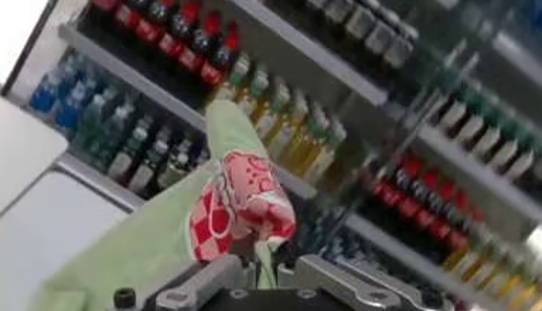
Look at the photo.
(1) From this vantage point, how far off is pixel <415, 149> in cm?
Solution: Depth: 179 centimetres.
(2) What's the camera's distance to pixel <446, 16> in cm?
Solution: The camera is 140 centimetres from pixel <446, 16>.
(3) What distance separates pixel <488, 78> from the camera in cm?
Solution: Estimated at 170 centimetres.
